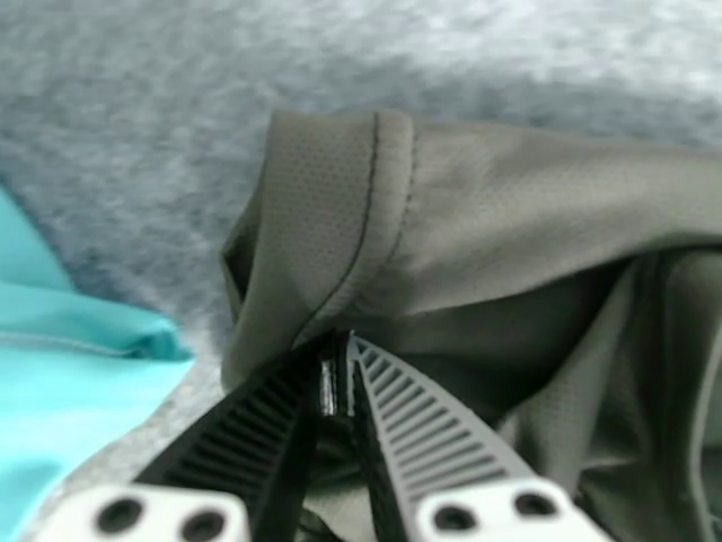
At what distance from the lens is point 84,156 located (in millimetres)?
100

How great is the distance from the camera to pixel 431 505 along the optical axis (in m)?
0.07

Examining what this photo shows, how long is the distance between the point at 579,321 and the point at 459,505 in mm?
63

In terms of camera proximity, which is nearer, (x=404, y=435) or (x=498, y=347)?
(x=404, y=435)

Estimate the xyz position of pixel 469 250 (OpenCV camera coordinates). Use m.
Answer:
(0.024, -0.003, 0.104)

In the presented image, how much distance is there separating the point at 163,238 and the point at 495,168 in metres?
0.07

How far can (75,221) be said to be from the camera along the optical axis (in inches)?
4.12

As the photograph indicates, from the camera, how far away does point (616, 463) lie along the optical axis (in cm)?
13.1

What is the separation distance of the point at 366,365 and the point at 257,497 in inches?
1.42

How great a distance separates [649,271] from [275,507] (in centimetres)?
9.2

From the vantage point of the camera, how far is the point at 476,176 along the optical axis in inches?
3.83

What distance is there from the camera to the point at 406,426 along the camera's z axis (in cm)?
9.1

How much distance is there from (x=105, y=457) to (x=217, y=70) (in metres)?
0.10

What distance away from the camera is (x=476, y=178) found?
9.7 cm

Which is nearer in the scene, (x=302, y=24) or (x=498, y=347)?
(x=302, y=24)

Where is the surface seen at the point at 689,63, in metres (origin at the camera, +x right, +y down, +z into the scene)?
(0.062, -0.037, 0.094)

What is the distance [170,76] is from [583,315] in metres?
0.10

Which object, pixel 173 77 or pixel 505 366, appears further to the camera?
pixel 505 366

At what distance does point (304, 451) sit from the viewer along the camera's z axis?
0.10 metres

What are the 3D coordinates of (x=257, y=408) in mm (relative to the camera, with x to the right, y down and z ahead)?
(-17, 26, 94)

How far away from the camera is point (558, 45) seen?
0.305 ft
